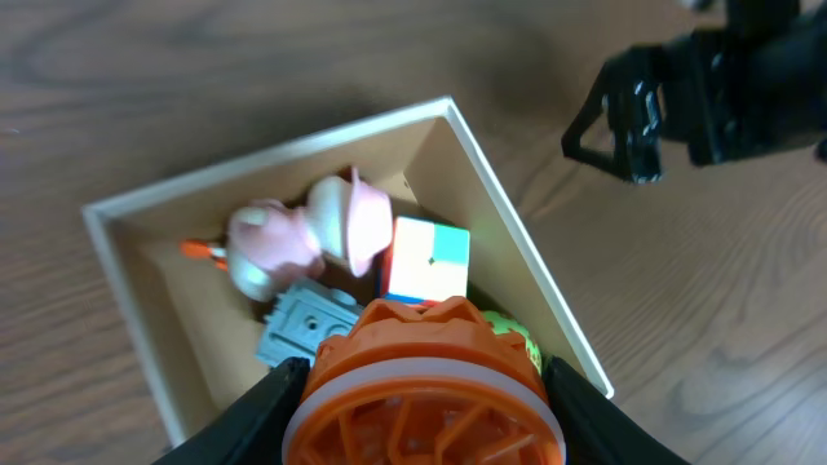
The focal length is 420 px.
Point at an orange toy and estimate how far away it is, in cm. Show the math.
Pixel: (423, 395)
Endpoints: (308, 381), (540, 381)
Size in the image = 540 - 308 = 232 px
True size ≈ 4.2 cm
Distance from the camera = focal length × true size / size in the image = 420 × 4.2 / 232 = 7.6 cm
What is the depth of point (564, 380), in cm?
8.1
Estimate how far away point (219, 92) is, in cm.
30.7
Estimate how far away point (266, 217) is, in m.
0.23
